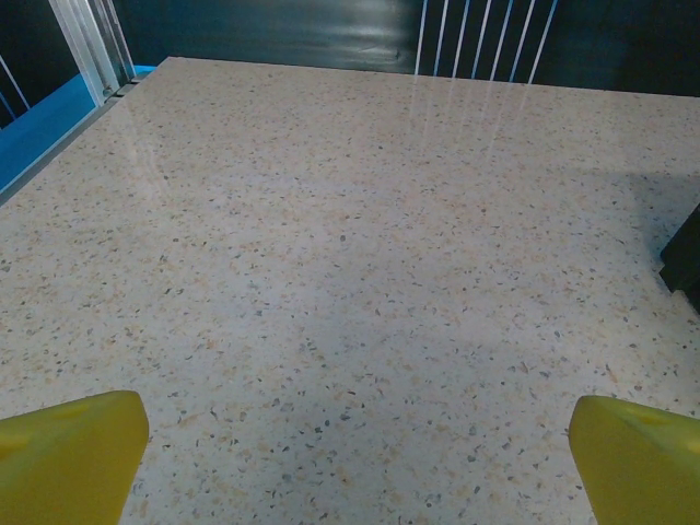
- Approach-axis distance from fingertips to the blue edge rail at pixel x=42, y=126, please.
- 12.8 in.
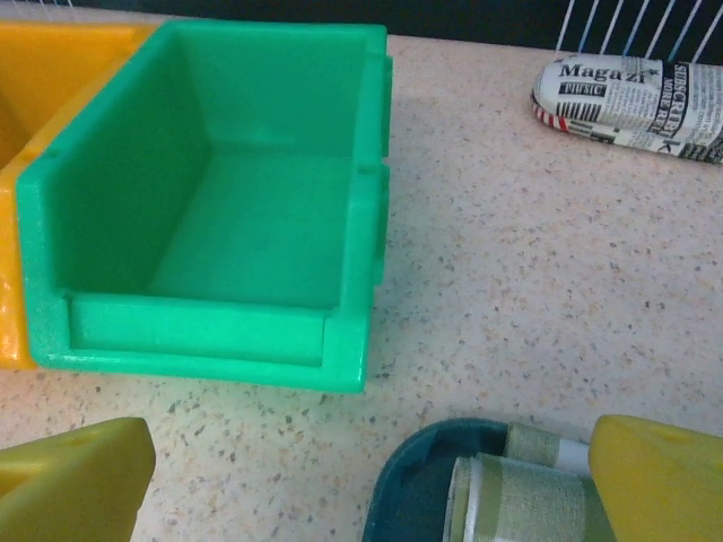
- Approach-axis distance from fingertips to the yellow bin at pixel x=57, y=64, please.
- 8.5 in.
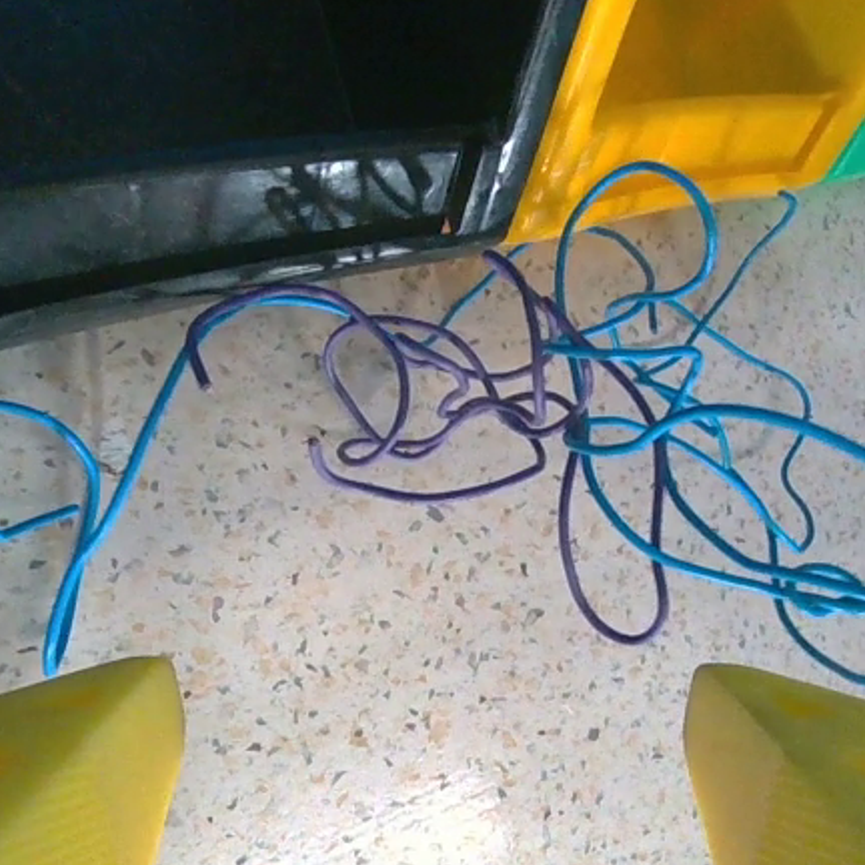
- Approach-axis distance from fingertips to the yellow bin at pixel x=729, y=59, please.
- 7.3 in.
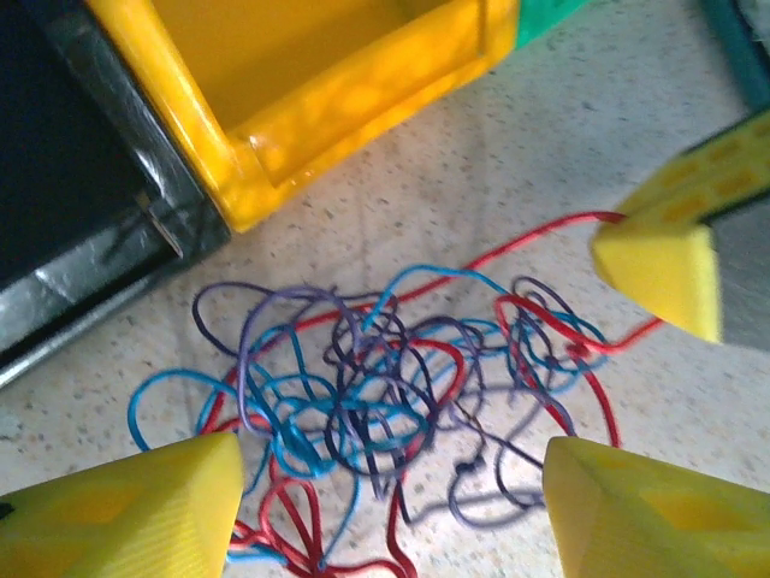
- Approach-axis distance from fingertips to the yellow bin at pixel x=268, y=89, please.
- 4.5 in.
